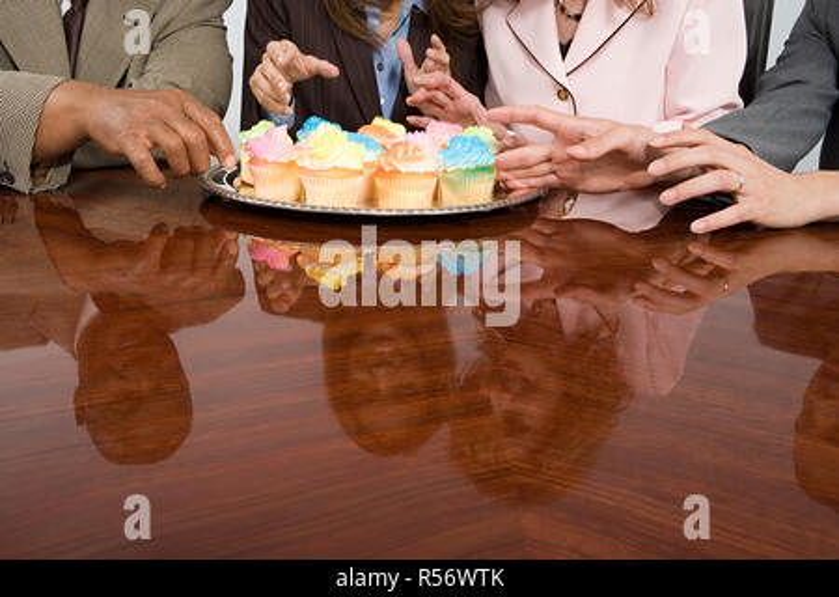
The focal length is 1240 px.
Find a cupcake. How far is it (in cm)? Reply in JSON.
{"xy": [332, 168], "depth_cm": 121.0}
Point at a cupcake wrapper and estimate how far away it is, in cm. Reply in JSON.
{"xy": [405, 191], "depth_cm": 122.4}
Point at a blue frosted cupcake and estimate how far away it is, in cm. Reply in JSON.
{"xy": [467, 172], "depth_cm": 124.7}
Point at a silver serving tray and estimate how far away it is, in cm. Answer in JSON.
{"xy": [228, 193], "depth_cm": 123.1}
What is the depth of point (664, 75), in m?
1.623
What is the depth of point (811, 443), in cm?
80.9
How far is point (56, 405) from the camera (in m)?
0.826
